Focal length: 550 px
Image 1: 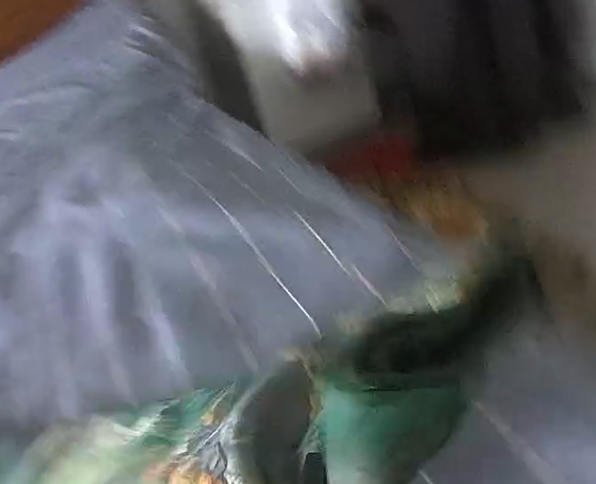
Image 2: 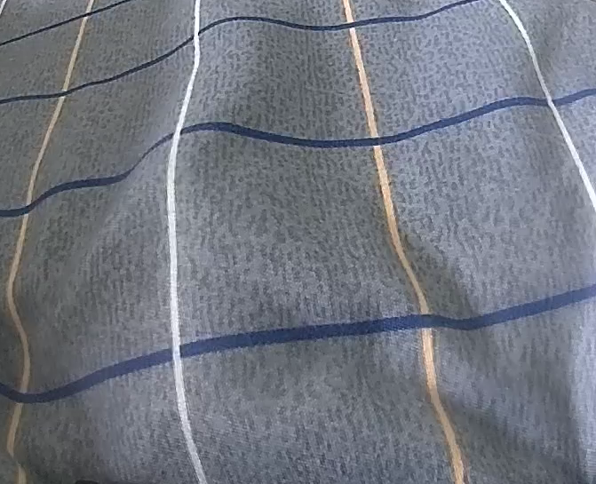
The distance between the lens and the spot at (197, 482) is 0.1 m.
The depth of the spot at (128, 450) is 0.1 m.
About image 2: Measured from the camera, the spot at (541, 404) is 0.1 m away.
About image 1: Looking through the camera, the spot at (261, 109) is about 1.6 m away.
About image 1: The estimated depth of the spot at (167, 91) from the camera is 1.1 m.
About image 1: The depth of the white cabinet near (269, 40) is 1.5 m.
